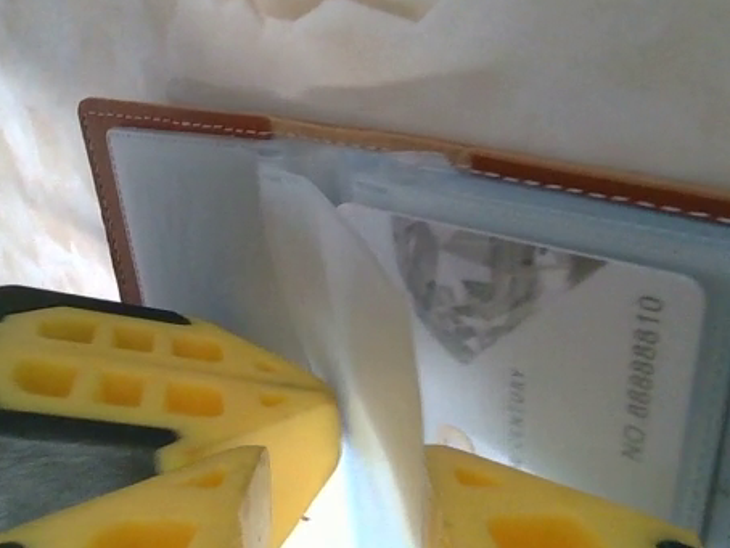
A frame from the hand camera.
- How much should the hand move in the plane at right angles to the fingers to point right at the printed card at (x=547, y=327), in inches?
= right by 1.1, up by 0.9
- How much should the hand move in the plane at right angles to the fingers to point right at the pale card at (x=346, y=327), in inches?
= right by 0.0, up by 0.2
- How far does the TCP still need to travel forward to reach the level of the pale card at (x=346, y=327), in inches?
= 1.2
